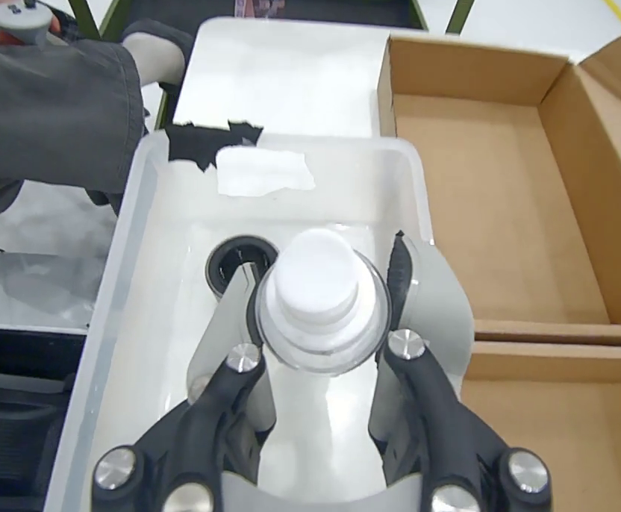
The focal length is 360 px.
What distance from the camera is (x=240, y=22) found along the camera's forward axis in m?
0.488

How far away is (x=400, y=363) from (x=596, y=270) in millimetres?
339

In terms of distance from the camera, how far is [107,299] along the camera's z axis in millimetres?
202

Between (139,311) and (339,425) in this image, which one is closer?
(339,425)

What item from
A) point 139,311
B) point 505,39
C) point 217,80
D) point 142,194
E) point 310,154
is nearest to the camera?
point 142,194

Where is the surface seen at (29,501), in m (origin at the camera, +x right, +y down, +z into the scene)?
(-0.394, 0.343, 0.488)

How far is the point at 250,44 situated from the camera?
0.468m

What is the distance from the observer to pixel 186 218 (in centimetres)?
33.6

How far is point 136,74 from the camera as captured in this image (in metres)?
0.507

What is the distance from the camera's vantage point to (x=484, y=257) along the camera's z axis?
321 millimetres

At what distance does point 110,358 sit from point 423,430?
0.187m

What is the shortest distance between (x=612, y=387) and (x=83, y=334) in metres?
0.624

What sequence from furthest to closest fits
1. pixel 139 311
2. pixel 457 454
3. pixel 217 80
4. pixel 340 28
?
pixel 340 28 → pixel 217 80 → pixel 139 311 → pixel 457 454

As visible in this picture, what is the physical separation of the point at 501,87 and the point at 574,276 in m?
0.241

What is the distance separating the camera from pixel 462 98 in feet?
1.390

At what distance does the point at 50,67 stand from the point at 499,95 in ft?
1.655

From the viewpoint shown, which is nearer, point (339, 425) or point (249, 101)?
point (339, 425)

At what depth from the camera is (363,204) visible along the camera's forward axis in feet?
1.035

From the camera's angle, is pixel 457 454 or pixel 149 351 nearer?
pixel 457 454

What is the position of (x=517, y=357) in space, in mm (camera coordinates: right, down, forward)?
(135, 66, 219)

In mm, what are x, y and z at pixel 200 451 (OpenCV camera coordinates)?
(-21, 37, 67)

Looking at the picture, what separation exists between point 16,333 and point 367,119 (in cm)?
55.3

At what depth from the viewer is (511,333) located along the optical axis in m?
0.223
